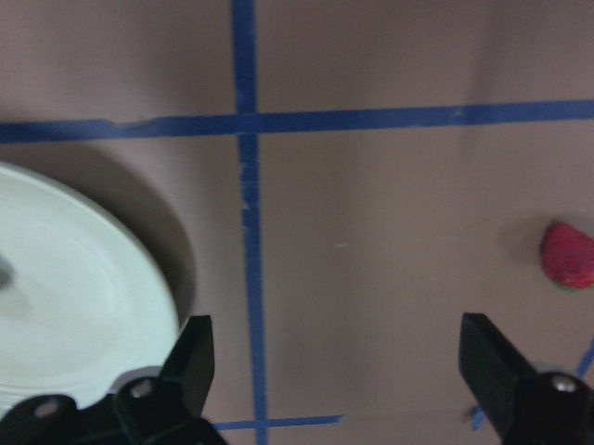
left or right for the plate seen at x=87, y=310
Left

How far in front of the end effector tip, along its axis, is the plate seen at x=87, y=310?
~8.0 cm

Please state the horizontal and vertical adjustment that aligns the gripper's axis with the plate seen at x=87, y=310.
Left by 13.7 cm, then down by 3.0 cm

